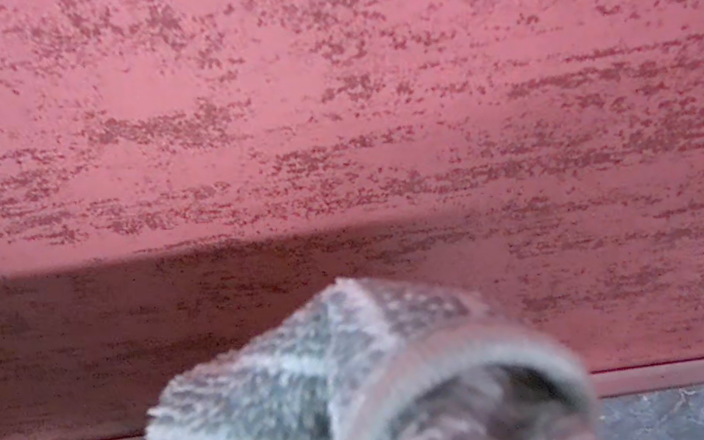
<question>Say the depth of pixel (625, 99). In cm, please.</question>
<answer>About 26.3 centimeters from the camera.</answer>
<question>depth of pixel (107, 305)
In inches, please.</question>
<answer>It's roughly 14.7 inches from the lens.</answer>
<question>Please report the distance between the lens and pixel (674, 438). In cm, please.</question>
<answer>Looks like 42.1 centimeters.</answer>
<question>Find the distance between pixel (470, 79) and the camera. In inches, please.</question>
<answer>Depth: 9.9 inches.</answer>
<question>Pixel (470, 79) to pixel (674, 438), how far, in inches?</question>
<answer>Straight line: 14.5 inches.</answer>
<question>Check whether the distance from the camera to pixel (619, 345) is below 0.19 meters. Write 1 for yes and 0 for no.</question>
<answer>0</answer>
